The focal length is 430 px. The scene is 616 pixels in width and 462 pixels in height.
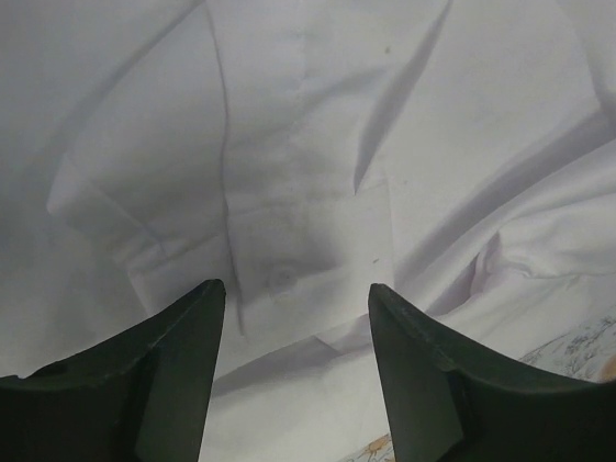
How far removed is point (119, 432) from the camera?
6.4 centimetres

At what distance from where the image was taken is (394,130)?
0.17 meters

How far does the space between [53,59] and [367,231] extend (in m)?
0.13

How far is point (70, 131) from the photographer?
122 mm

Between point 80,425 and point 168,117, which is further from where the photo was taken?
point 168,117

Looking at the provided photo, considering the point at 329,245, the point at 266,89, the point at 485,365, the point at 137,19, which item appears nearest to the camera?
the point at 485,365

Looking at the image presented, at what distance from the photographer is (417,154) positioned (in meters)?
0.18

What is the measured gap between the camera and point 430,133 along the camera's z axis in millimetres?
179

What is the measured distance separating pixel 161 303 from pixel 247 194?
51 mm

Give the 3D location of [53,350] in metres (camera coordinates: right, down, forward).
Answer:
(-0.089, 0.042, 0.147)

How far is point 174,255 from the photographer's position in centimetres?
15.2

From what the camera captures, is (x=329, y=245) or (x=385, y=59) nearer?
(x=385, y=59)

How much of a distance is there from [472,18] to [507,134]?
5.8cm

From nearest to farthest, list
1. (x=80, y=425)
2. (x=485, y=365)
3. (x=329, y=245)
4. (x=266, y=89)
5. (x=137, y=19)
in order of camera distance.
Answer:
1. (x=80, y=425)
2. (x=485, y=365)
3. (x=137, y=19)
4. (x=266, y=89)
5. (x=329, y=245)

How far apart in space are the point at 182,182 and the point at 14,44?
5.8cm

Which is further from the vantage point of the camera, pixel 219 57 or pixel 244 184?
pixel 244 184

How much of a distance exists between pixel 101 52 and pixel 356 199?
0.10m

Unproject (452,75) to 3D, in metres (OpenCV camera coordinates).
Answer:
(0.057, -0.062, 0.172)

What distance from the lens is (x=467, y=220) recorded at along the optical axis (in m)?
0.21

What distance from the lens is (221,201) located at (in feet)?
0.50

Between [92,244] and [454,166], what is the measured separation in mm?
149

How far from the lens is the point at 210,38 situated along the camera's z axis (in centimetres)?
12.8

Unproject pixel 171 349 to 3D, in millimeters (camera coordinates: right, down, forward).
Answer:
(-29, 25, 90)
